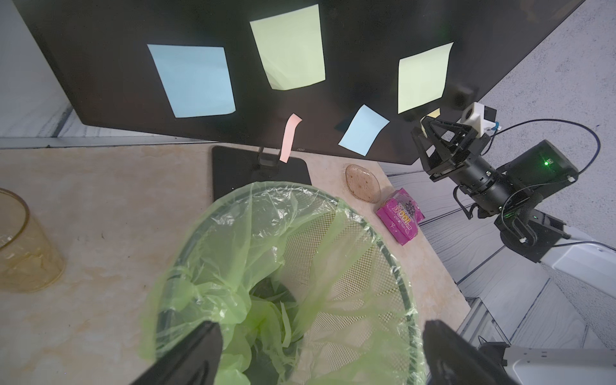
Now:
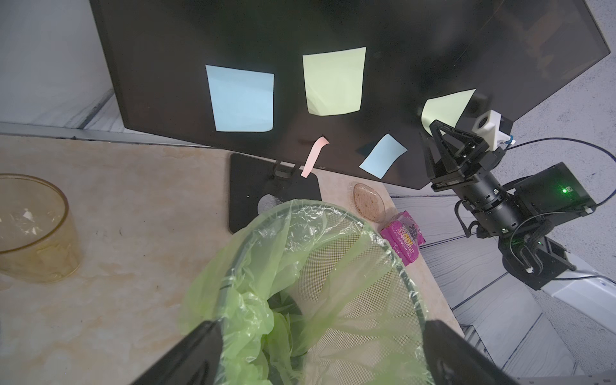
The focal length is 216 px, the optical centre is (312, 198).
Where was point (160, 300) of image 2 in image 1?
[148, 298]
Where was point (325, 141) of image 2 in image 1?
[298, 119]
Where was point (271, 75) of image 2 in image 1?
[221, 49]
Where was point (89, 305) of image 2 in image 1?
[75, 309]
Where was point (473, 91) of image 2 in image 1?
[450, 47]
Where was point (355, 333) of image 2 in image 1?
[342, 314]
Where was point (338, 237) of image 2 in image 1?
[313, 218]
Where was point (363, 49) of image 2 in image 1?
[315, 7]
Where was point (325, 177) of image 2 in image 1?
[315, 161]
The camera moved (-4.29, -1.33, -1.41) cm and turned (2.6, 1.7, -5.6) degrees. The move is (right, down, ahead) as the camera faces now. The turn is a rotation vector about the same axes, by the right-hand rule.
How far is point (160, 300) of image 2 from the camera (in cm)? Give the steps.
Match in image 1: (148, 298)
Lens distortion: small, but non-square pixels can throw off triangulation
Estimated depth ≈ 33.4 cm
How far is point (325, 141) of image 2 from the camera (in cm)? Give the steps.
Match in image 1: (298, 119)
Lens distortion: small
Without the rotation = (298, 119) rotated by (-2.6, -1.7, 5.6) degrees = (299, 129)
Parallax in x = 299 - 325 = -26 px
Pixels from centre = 299 - 312 = -13 px
Depth = (focal length × move right - pixels from centre × move ahead) / parallax = (216 × (-4.29) - (-13) × (-1.41)) / (-26) = (-926.64 - 18.33) / (-26) = -944.97 / (-26) = 36.3 cm
